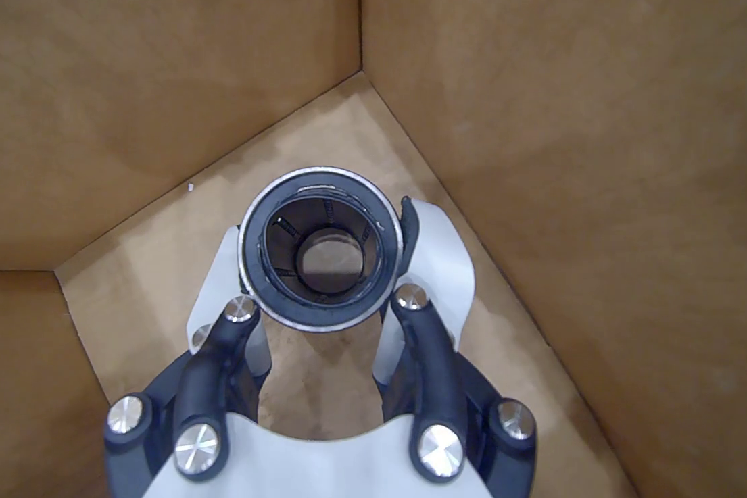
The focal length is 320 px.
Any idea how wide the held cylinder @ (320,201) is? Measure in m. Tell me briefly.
0.049 m or so.
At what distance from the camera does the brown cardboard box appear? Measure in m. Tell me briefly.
Somewhere near 0.077 m.
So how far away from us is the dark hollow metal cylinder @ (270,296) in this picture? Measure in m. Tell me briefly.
Approximately 0.097 m.
